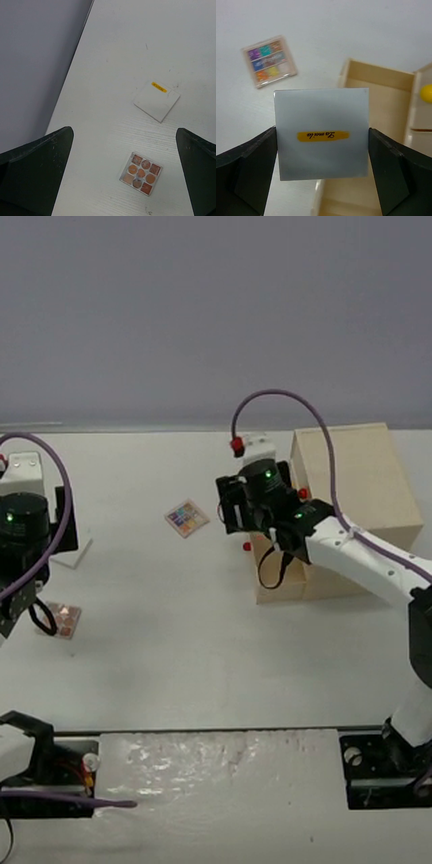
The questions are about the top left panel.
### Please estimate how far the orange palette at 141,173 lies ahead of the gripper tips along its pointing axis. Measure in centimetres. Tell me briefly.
Close to 5.0 centimetres.

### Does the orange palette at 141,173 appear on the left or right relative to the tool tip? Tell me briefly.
Right for the orange palette at 141,173.

